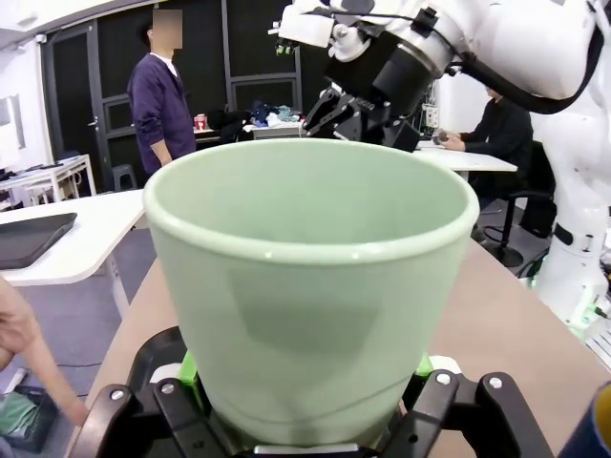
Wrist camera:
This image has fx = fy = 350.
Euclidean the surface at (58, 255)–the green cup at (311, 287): 0.79 m.
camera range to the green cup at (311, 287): 0.06 m.
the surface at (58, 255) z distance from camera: 0.63 m.
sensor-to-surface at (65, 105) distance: 3.56 m.
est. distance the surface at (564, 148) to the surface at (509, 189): 1.71 m.
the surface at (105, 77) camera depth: 3.57 m.
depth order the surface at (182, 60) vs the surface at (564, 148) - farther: The surface at (182, 60).
